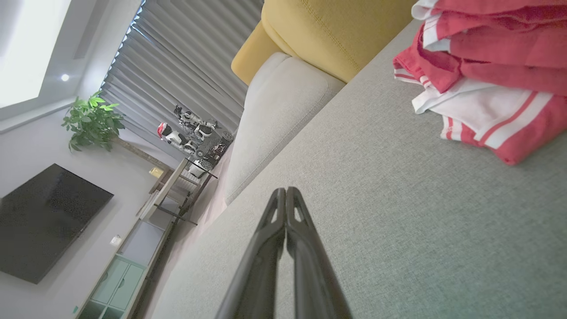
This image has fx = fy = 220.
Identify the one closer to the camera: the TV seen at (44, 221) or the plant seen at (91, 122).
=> Should be the TV.
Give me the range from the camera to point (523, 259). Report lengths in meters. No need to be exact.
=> Point (523, 259) sits about 0.11 meters away.
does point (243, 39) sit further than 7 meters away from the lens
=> no
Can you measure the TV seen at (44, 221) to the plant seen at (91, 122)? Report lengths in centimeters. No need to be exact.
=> approx 145 centimeters
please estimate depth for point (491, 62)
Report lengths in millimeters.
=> Looks like 141 millimeters.
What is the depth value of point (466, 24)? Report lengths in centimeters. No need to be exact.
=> Close to 13 centimeters.
